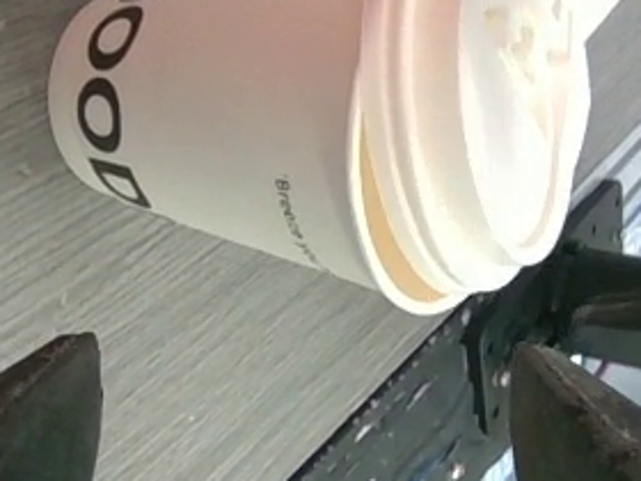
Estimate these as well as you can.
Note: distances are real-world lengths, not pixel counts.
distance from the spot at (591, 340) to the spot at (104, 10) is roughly 15.5 cm
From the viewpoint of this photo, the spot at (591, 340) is 19.3 cm away.
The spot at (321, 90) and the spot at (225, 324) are 16.5 cm apart.
